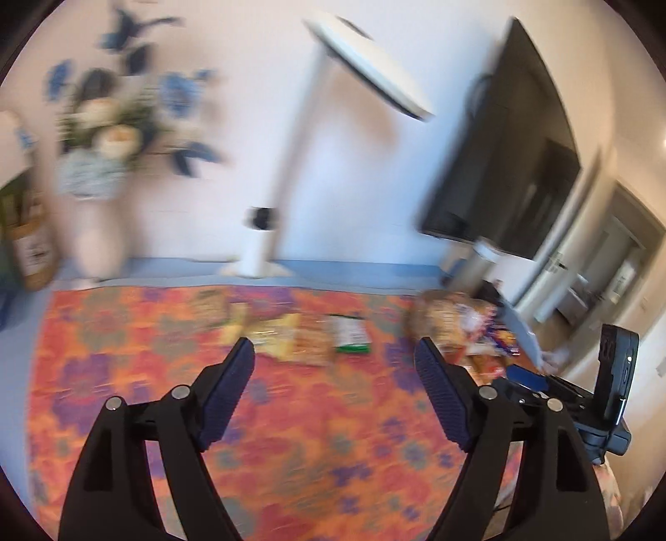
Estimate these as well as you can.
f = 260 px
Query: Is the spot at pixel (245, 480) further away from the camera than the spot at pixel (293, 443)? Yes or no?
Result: No
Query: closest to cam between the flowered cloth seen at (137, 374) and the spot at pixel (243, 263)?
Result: flowered cloth seen at (137, 374)
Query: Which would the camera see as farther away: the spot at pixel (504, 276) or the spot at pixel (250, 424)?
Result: spot at pixel (504, 276)
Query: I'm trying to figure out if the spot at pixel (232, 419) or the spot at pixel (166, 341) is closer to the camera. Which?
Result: spot at pixel (232, 419)
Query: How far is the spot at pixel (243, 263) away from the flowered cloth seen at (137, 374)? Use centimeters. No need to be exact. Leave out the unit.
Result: 24
